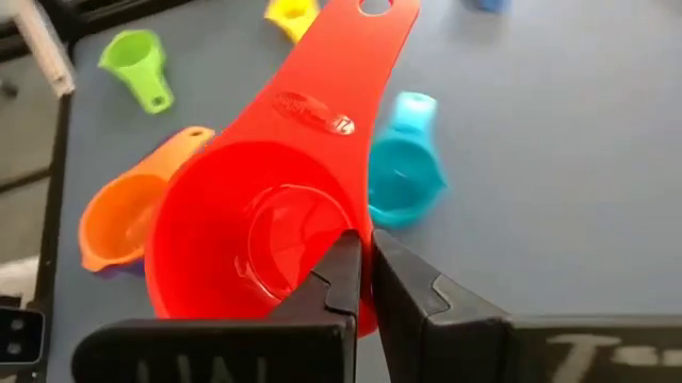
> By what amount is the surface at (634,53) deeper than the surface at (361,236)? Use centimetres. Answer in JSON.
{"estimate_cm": 24.6}
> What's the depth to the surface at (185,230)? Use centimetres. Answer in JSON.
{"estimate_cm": 12.1}
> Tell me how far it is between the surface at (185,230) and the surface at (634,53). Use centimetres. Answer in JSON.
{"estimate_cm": 44.1}
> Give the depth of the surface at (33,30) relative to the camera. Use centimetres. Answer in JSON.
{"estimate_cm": 42.6}
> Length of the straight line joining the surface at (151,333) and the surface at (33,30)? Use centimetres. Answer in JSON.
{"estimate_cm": 57.0}
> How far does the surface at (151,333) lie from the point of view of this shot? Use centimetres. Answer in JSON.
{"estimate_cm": 3.5}
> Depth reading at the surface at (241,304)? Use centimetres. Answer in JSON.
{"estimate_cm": 12.6}
